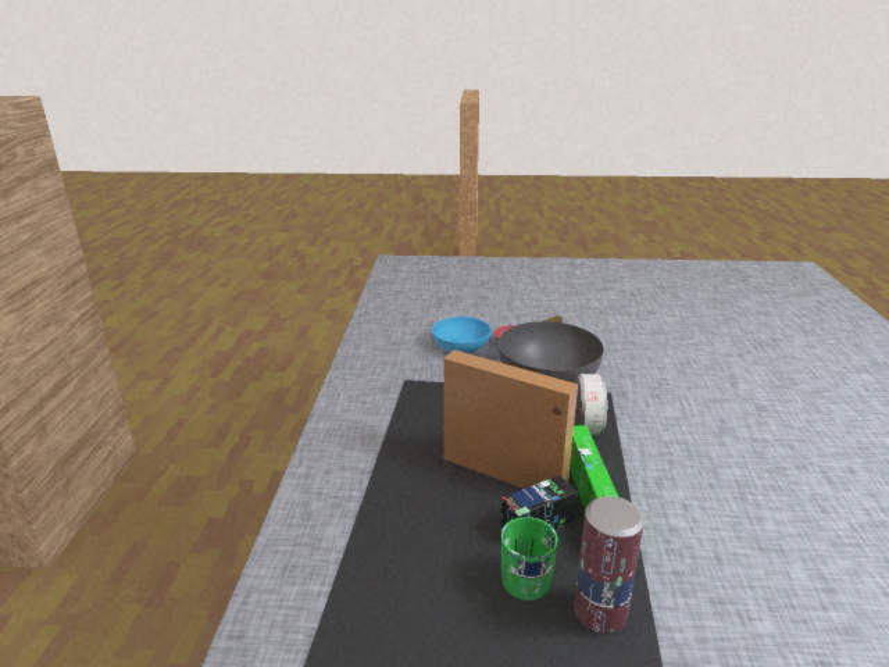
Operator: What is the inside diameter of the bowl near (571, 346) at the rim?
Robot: about 164 millimetres
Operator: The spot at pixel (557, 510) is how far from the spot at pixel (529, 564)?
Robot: about 118 millimetres
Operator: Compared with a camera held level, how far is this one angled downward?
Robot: about 27°
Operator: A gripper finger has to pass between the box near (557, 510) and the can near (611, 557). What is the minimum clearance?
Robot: about 91 millimetres
